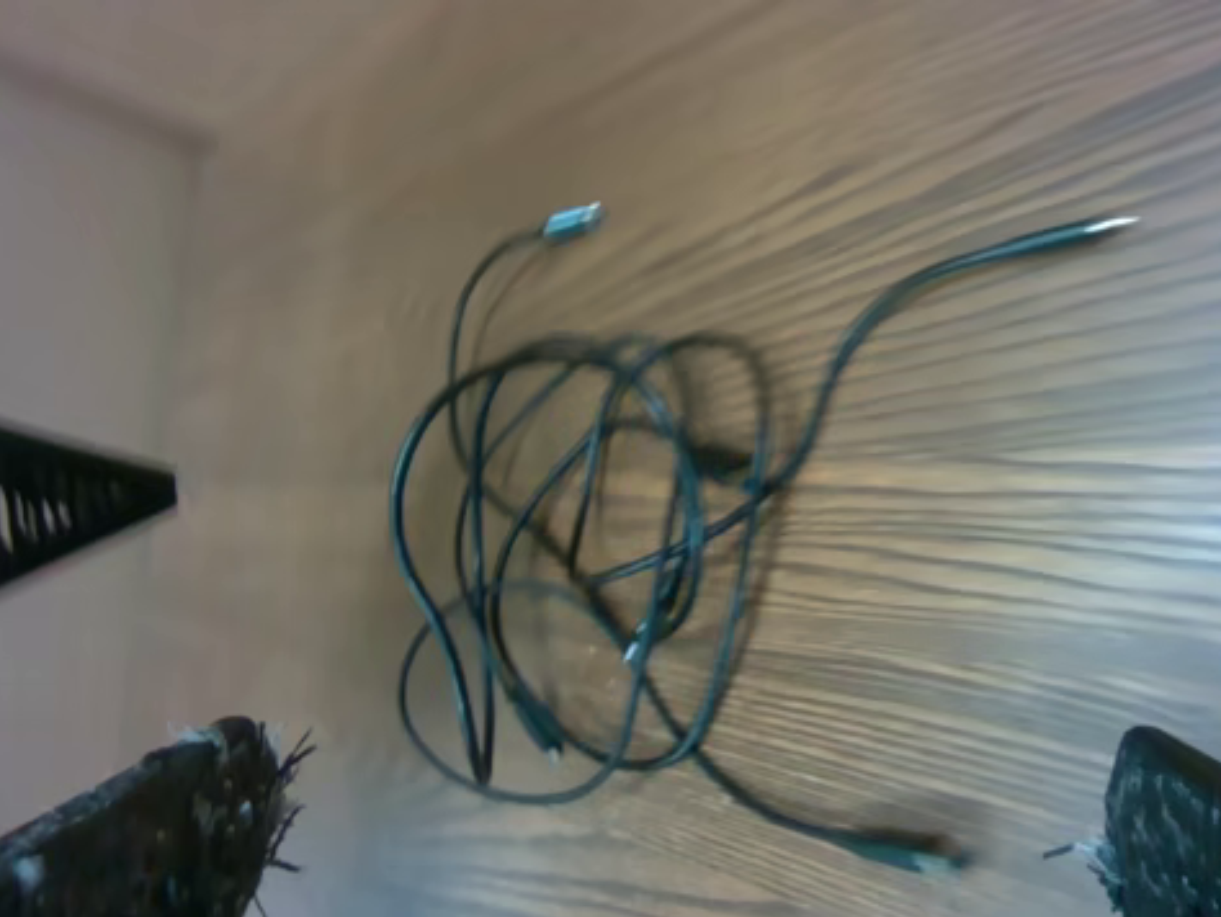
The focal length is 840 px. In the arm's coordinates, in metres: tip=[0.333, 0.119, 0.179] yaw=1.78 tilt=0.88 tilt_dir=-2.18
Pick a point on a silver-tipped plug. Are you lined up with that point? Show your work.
Silver-tipped plug: pixel (578, 220)
Spot straight below the gripper: (1135, 670)
Gap right in the image ≈ -0.249 m
Gap up in the image ≈ 0.214 m
Image right, in the arm's axes = (cos(yaw), sin(yaw)) = (cos(1.78), sin(1.78)) = (-0.208, 0.978)
Image up, in the arm's axes = (-sin(yaw), cos(yaw)) = (-0.978, -0.208)
Move = gap right × image right + gap up × image up = -0.249 × (-0.208, 0.978) + 0.214 × (-0.978, -0.208) = (-0.157, -0.288) m
Target = tip + move = (0.333, 0.119) + (-0.157, -0.288) = (0.176, -0.169) m
Distance to move = √((-0.157)² + (-0.288)²) = 0.328 m
Lined up (within 0.02 m)? 0.328 ≥ 0.02, so no
